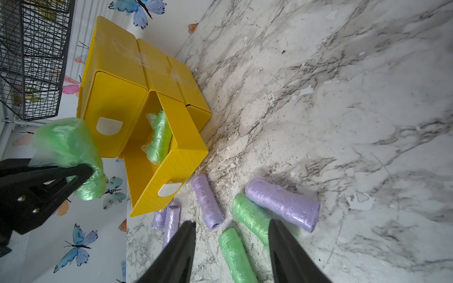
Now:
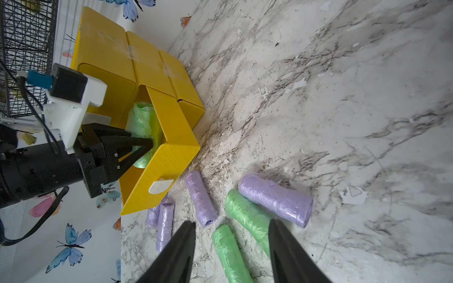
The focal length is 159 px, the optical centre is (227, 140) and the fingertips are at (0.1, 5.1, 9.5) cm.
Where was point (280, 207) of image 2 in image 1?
[287, 212]
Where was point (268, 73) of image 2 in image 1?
[275, 79]
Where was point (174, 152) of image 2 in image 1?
[183, 156]
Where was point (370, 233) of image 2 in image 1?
[377, 239]
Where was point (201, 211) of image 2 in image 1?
[208, 214]
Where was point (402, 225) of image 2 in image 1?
[410, 232]
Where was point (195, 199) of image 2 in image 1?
[202, 202]
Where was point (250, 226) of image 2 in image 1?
[257, 230]
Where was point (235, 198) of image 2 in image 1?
[242, 202]
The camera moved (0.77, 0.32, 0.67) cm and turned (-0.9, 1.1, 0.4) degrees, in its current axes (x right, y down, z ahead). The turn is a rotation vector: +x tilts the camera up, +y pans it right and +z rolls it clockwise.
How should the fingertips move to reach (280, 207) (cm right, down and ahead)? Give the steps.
Match in image 1: (287, 212)
Lens distortion: small
Without the rotation = (287, 212) rotated by (0.9, -1.1, -0.4) degrees = (284, 208)
Disparity in x = 284 - 280 = 4 px, too small to triangulate
Estimated depth ≈ 20.4 cm
Right of the camera ≈ 6.8 cm
Down from the camera ≈ 8.1 cm
Offset = (right, down, depth) - fingertips = (6.8, 8.1, 20.4) - (0.1, 5.1, 9.5) = (6.7, 3.0, 10.9) cm
Would the fingertips close on that exact spot? no
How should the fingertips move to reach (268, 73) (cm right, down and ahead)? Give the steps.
Match in image 1: (275, 79)
Lens distortion: small
Without the rotation = (275, 79) rotated by (0.9, -1.1, -0.4) degrees = (272, 76)
Disparity in x = 272 - 268 = 4 px, too small to triangulate
Estimated depth ≈ 27.8 cm
Right of the camera ≈ 7.2 cm
Down from the camera ≈ -11.0 cm
Offset = (right, down, depth) - fingertips = (7.2, -11.0, 27.8) - (0.1, 5.1, 9.5) = (7.1, -16.1, 18.3) cm
Would the fingertips close on that exact spot? no
